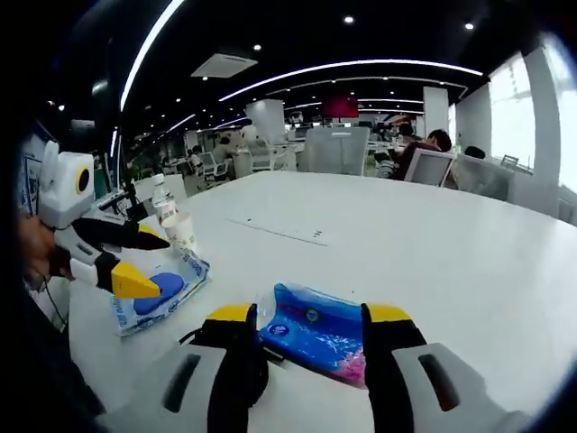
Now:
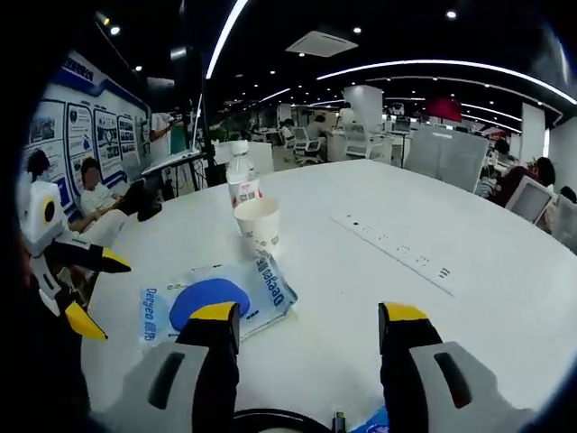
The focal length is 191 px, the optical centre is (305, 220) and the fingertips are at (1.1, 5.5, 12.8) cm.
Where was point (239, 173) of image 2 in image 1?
[160, 198]
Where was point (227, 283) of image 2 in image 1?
[168, 274]
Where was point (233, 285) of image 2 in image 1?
[171, 274]
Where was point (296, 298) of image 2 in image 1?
[209, 266]
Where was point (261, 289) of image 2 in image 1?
[189, 269]
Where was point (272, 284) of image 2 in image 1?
[194, 264]
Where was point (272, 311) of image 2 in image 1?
[197, 279]
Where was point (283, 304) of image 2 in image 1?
[202, 273]
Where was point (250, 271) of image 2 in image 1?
[179, 263]
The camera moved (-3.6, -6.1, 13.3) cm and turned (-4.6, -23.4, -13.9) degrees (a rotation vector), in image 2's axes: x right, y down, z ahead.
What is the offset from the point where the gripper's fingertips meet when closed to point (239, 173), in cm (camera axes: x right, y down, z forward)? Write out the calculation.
Match in image 1: (160, 198)
Lens distortion: too large to triangulate
Estimated depth: about 29.4 cm
Right of the camera: about -10.9 cm
Down from the camera: about -7.6 cm
Offset = (right, down, depth) - fingertips = (-10.9, -7.6, 29.4) - (1.1, 5.5, 12.8) = (-12.0, -13.1, 16.6) cm
Between the fingers? no
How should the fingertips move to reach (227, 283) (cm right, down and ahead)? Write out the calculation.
Match in image 1: (168, 274)
Lens distortion: large, but it mostly cancels out here
With the camera's turn undone = (168, 274) rotated by (4.6, 23.4, 13.9) degrees = (259, 230)
Parallax in y = 230 - 283 = -53 px
Pixels from centre = 230 - 220 = 10 px
Depth = (focal length * move down - pixels from centre * move ahead) / parallax = (191 * (-6.1) - 10 * 13.3) / (-53) = (-1165.1 - 133) / (-53) = -1298.1 / (-53) = 24.5 cm
Right of the camera: about -11.1 cm
Down from the camera: about 9.1 cm
Offset = (right, down, depth) - fingertips = (-11.1, 9.1, 24.5) - (1.1, 5.5, 12.8) = (-12.2, 3.6, 11.7) cm
Between the fingers? no
